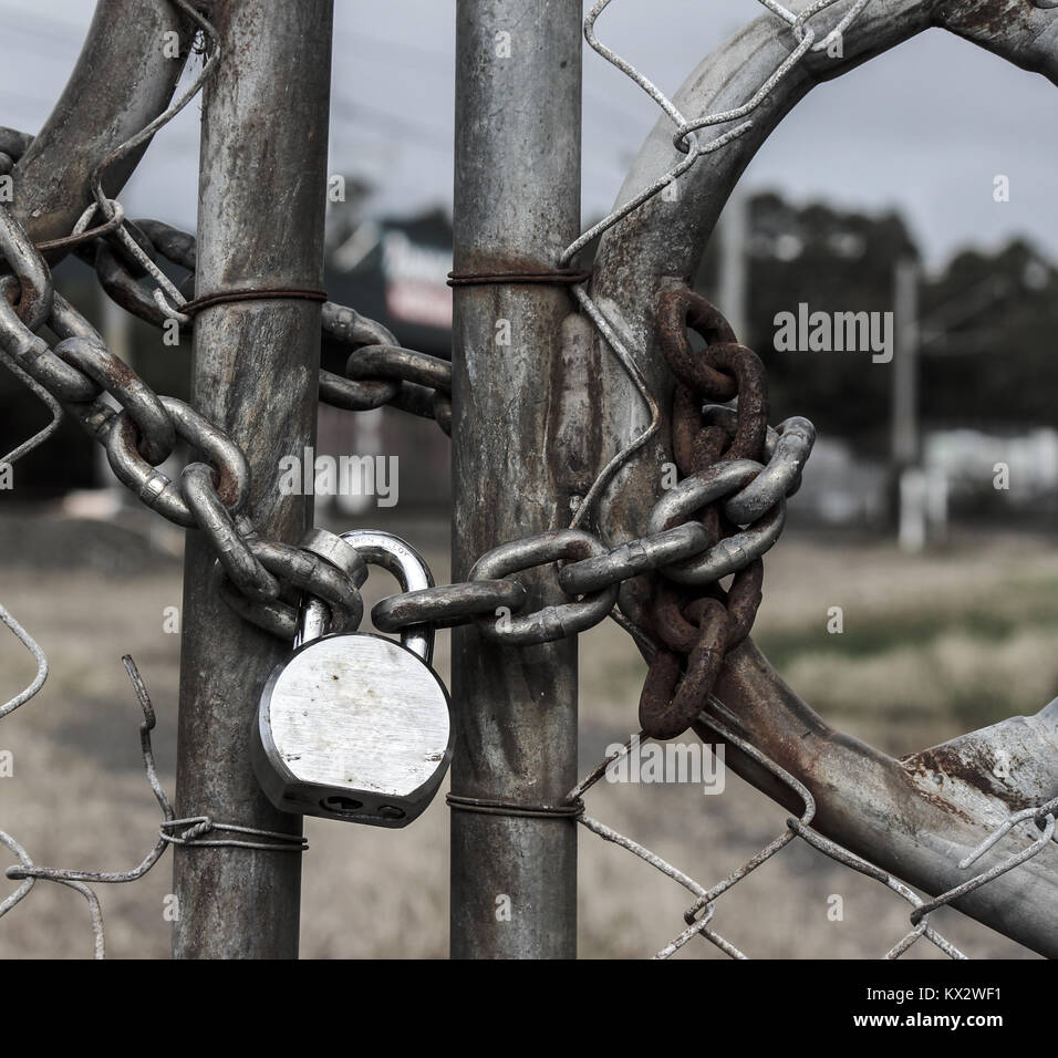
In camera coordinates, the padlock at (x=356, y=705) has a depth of 67.2 cm.
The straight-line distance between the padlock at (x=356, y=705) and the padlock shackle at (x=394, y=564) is 6.1 cm.
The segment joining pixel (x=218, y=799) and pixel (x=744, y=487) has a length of 21.8 cm.
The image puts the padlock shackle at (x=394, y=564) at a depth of 70.8 cm.
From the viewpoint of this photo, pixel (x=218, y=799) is 71.6 cm away.
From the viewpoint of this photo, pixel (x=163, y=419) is 67.6 cm away.
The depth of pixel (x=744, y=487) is 68.1 cm.
